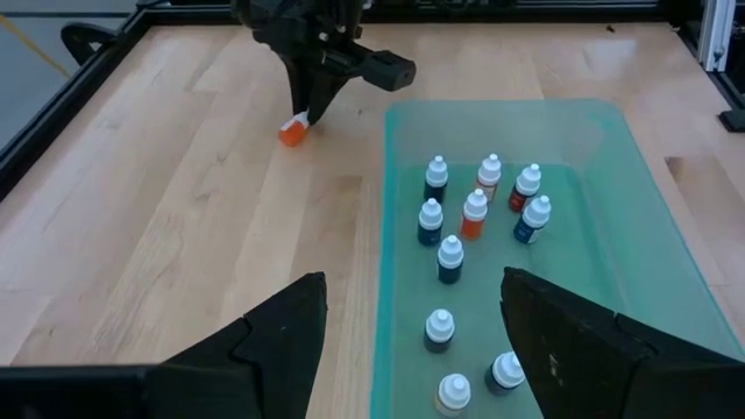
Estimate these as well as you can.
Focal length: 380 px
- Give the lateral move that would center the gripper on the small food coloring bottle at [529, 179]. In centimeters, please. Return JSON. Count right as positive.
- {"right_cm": 10.9}
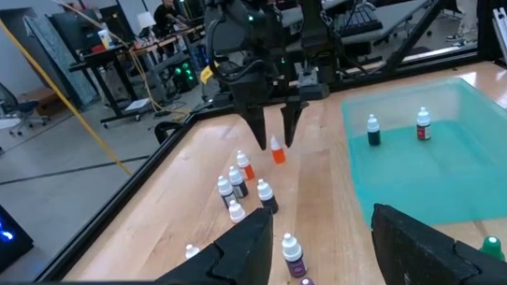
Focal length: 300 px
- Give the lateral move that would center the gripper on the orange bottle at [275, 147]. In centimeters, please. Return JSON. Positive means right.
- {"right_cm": -3.8}
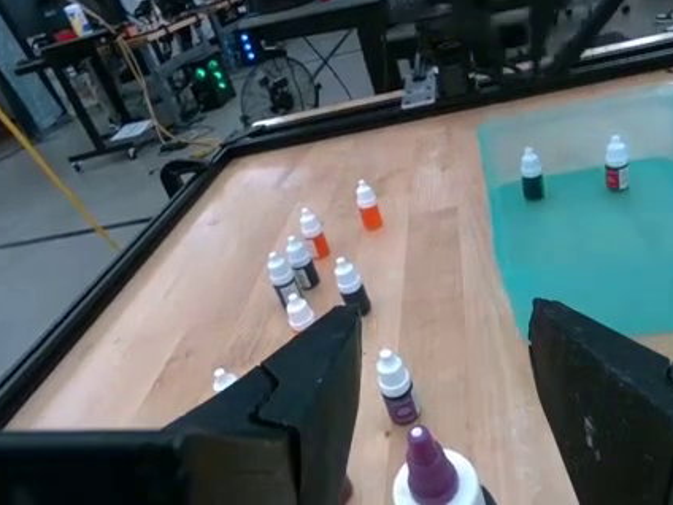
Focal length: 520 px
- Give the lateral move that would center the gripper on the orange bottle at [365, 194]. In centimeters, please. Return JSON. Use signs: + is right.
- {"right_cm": -3.8}
